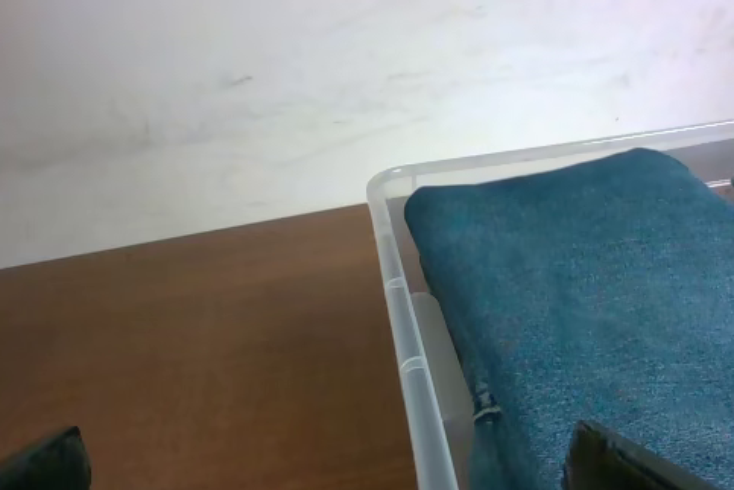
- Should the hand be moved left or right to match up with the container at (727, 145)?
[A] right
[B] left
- A
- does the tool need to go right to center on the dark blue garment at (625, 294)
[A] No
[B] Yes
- B
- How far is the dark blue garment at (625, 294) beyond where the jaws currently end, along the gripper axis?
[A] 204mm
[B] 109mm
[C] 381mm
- B
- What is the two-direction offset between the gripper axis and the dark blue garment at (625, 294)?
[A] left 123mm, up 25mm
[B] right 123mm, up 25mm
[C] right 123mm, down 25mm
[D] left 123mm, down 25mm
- C
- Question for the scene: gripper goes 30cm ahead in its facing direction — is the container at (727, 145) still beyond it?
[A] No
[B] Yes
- A
